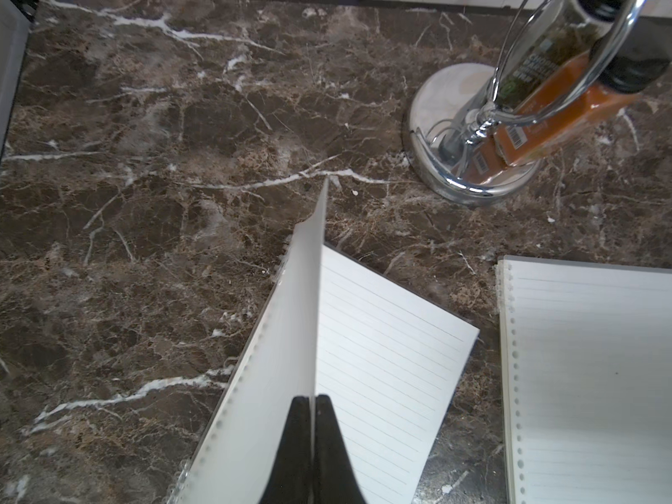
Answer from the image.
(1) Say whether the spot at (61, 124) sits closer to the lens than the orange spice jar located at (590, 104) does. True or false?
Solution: false
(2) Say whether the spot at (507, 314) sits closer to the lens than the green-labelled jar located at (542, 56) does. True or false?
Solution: false
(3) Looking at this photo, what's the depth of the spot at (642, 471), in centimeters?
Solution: 28 cm
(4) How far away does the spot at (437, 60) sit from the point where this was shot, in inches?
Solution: 13 in
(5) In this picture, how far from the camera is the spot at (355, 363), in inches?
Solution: 10 in
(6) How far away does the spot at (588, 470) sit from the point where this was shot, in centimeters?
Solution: 27 cm
